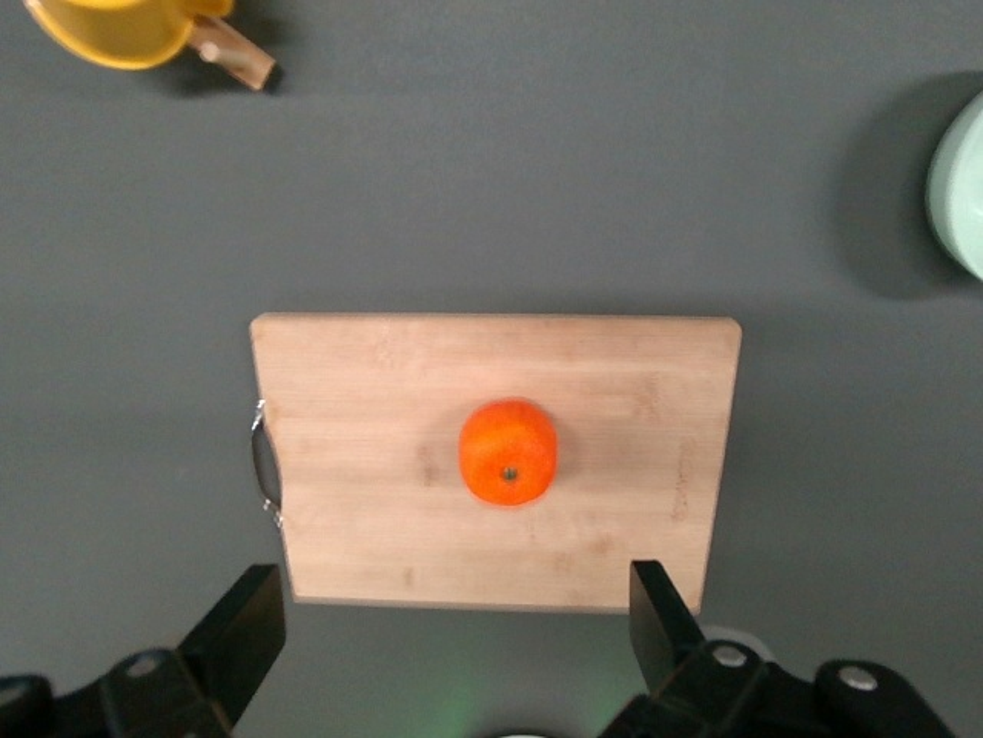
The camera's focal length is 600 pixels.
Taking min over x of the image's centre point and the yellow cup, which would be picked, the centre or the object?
the object
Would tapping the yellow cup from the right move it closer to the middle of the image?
no
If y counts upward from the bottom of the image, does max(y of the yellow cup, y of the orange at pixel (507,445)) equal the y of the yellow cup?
yes
